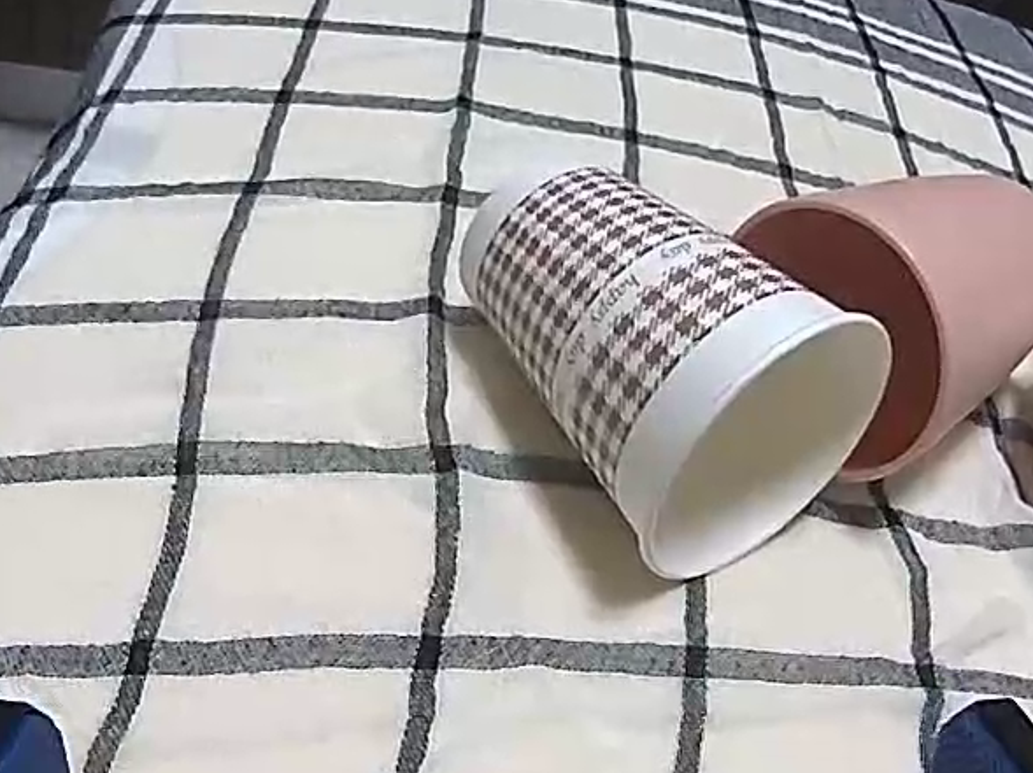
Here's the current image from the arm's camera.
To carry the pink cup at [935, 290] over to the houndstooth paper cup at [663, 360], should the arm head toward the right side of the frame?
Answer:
no
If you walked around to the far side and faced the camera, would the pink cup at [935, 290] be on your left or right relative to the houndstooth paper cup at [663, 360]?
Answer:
left
